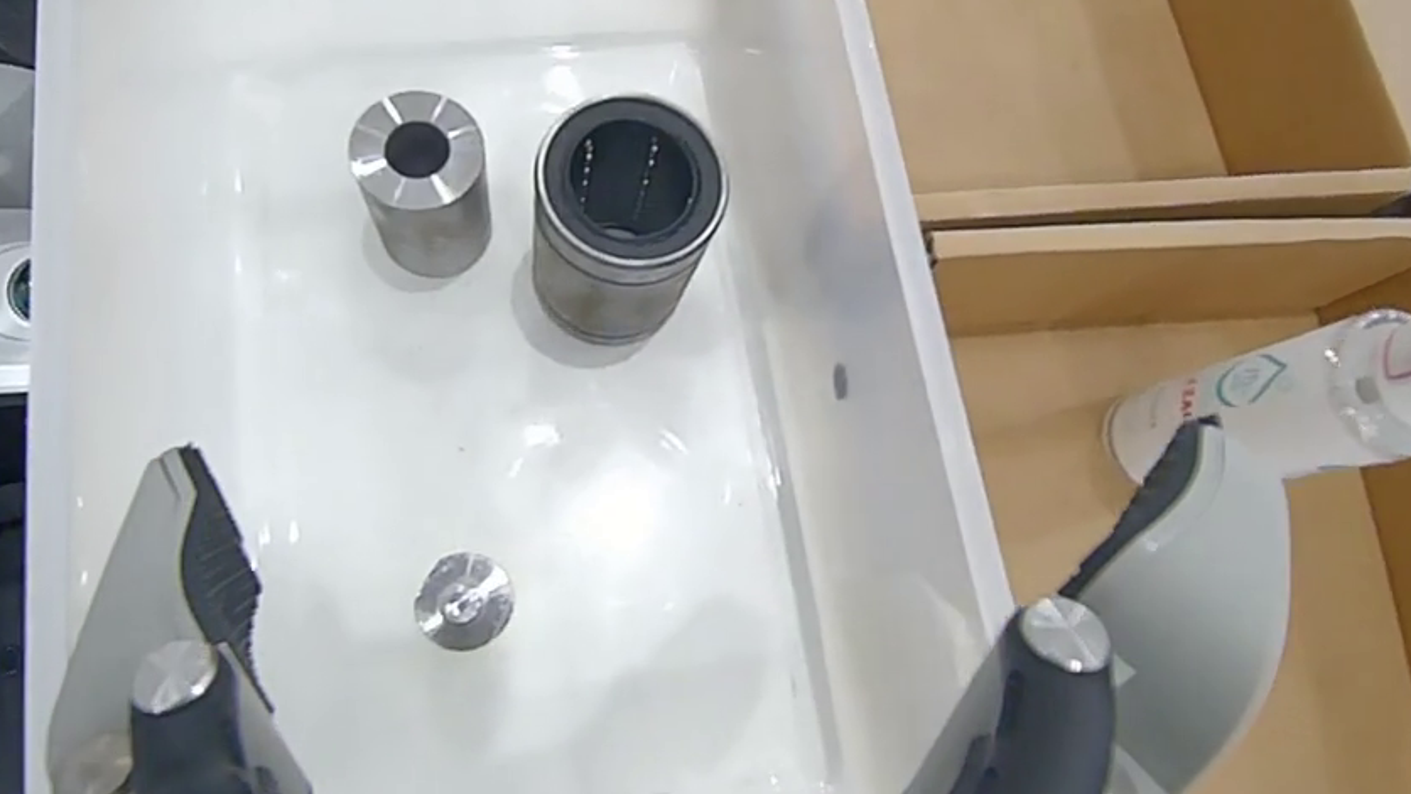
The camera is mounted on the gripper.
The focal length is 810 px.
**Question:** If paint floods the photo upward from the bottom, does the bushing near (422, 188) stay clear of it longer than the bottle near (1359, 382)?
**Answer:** Yes

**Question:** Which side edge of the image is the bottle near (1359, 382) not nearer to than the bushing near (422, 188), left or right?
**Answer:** Left

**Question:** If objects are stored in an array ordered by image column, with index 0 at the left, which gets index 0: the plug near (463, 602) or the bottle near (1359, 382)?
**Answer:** The plug

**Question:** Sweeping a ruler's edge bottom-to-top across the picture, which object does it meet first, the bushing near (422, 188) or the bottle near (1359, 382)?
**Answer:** The bottle

